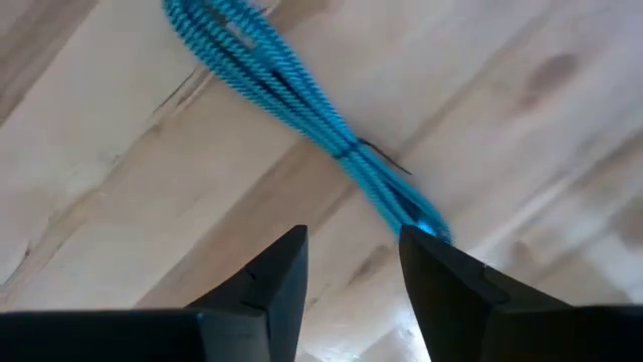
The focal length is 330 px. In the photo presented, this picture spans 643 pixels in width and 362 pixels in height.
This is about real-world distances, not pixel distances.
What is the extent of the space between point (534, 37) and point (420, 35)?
0.057 metres

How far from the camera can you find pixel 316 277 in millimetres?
183

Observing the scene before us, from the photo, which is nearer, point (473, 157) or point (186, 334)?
point (186, 334)

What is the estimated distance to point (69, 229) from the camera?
0.146 metres

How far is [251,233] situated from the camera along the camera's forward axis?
6.47 inches

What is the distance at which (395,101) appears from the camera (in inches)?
5.88

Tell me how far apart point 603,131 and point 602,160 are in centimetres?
1.9

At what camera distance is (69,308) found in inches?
6.42

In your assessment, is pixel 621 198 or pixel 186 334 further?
pixel 621 198

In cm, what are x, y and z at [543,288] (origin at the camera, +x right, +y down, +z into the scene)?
(15.0, 7.5, 22.5)

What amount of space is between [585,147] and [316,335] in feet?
0.628

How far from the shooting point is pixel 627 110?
0.574 ft

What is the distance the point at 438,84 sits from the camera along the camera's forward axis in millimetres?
150

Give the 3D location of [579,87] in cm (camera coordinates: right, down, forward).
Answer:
(12.8, -4.8, 16.4)

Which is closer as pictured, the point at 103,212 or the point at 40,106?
the point at 40,106

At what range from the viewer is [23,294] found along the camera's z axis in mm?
155

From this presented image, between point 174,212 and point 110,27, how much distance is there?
0.079 m
